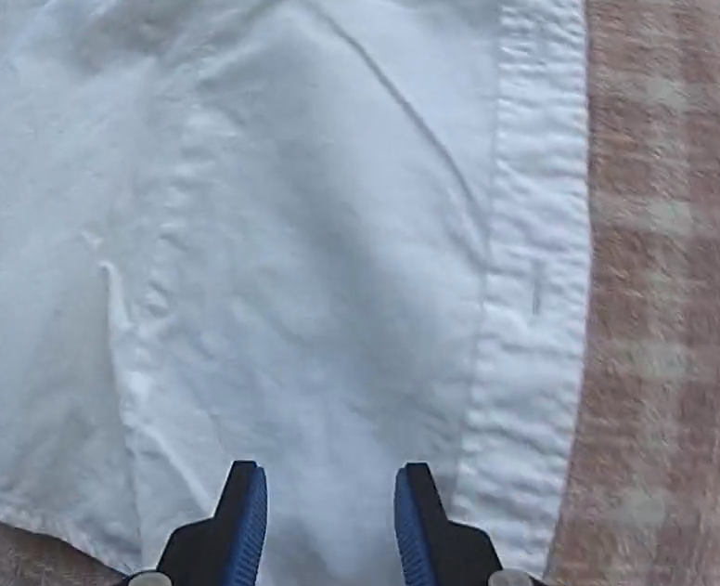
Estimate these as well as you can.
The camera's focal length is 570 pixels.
- depth of the point at [686, 50]
[cm]
- 17.1 cm.
- Depth reading at the point at [625, 172]? [cm]
- 16.7 cm.
- Judging from the image, how far is the point at [686, 50] from the point at [625, 172]? [cm]
- 6.1 cm.
- Estimate the distance from the camera to the point at [69, 82]. [cm]
- 18.3 cm.
- What's the range from the camera to the point at [703, 378]? [cm]
- 15.5 cm.
- what is distance of the point at [446, 45] to the camera
[cm]
- 17.6 cm.
- Work out how far the point at [615, 576] is from the camera's viewpoint. [cm]
- 14.8 cm.
